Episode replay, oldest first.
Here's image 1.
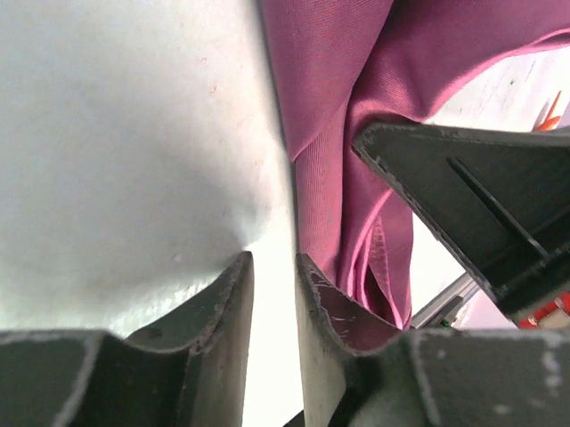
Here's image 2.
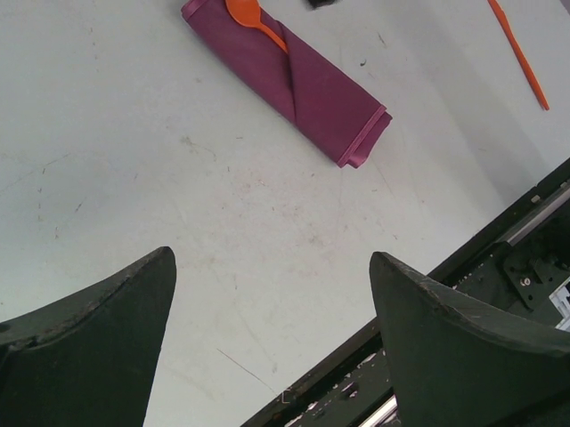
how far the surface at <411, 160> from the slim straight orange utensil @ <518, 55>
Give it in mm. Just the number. 247
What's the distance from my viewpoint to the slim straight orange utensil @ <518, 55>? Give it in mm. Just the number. 544
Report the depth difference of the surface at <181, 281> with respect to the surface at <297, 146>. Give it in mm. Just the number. -59
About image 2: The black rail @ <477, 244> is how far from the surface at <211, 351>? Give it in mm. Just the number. 340
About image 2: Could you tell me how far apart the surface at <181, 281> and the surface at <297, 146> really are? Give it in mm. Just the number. 192
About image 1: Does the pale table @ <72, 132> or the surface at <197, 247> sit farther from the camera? surface at <197, 247>
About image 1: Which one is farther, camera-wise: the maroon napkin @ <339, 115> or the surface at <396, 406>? maroon napkin @ <339, 115>
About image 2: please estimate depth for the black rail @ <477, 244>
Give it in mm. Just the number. 475
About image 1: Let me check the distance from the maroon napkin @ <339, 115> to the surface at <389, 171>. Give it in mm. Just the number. 32
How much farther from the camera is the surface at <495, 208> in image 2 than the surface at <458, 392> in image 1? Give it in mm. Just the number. 456
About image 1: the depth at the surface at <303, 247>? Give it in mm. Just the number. 175
